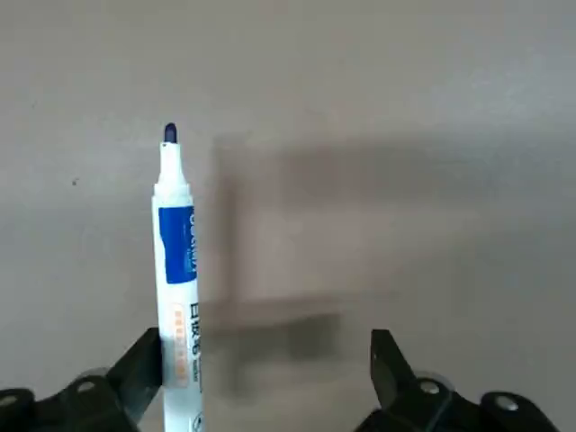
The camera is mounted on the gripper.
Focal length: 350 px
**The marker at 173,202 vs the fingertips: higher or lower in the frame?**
Higher.

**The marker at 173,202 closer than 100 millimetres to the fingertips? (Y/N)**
Y.

